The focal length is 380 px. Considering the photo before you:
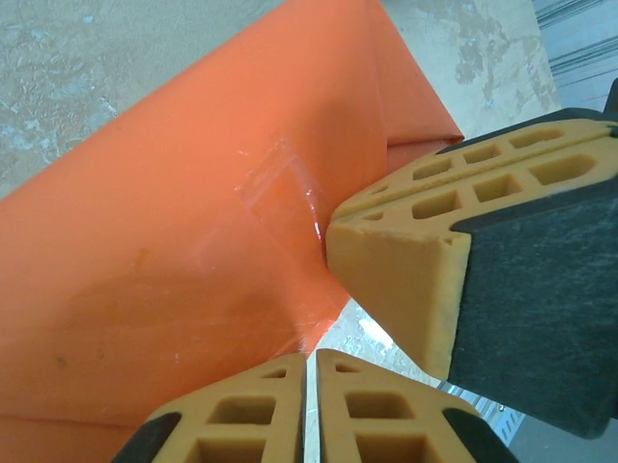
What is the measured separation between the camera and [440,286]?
0.069 m

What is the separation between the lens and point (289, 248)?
9.3 cm

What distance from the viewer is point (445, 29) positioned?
0.382 m

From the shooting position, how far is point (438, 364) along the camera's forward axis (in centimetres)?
7.8

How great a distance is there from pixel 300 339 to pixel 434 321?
0.125 ft

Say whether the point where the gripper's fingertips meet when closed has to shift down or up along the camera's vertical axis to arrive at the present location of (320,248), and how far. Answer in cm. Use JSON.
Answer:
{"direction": "up", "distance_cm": 2.9}

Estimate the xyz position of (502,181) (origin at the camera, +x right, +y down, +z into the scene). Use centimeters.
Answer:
(4.1, -1.0, 7.8)

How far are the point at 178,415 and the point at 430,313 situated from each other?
0.161ft

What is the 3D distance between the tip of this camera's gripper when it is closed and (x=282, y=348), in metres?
0.008

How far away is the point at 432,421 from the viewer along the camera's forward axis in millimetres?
60

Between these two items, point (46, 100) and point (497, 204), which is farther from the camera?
point (46, 100)

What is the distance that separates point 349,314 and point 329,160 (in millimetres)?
223

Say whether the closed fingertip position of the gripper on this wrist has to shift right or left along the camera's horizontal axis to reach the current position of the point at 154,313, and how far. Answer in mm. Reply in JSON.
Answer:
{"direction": "left", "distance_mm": 32}

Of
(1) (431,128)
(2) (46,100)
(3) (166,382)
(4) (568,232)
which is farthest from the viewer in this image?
(2) (46,100)

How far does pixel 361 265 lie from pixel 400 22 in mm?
332

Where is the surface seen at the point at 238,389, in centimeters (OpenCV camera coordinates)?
(-1.3, 3.1, 7.2)

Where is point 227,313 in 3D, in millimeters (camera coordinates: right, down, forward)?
(-18, 20, 86)

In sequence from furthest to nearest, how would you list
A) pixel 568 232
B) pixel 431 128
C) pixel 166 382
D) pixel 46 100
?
pixel 46 100, pixel 431 128, pixel 166 382, pixel 568 232

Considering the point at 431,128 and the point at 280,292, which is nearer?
the point at 280,292

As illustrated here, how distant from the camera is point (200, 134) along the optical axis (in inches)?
3.20

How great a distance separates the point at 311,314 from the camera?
0.100m

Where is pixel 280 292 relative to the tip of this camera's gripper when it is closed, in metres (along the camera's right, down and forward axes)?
(-0.007, -0.018, 0.000)

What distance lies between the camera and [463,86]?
39.7 cm

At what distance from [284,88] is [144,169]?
0.038m

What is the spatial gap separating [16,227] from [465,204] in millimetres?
84

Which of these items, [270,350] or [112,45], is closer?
[270,350]

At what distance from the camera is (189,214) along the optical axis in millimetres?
80
